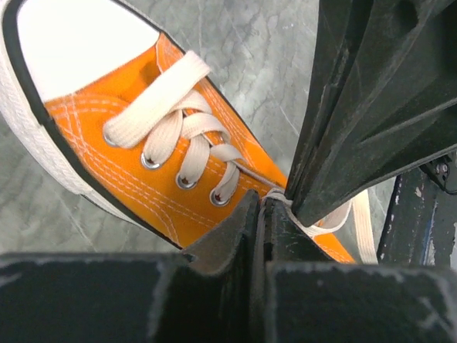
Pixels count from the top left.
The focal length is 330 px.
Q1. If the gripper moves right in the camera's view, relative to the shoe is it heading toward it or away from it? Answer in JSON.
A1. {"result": "away from it"}

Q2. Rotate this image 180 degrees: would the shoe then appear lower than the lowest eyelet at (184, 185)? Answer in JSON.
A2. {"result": "yes"}

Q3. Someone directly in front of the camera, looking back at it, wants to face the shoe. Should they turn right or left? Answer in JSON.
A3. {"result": "right"}

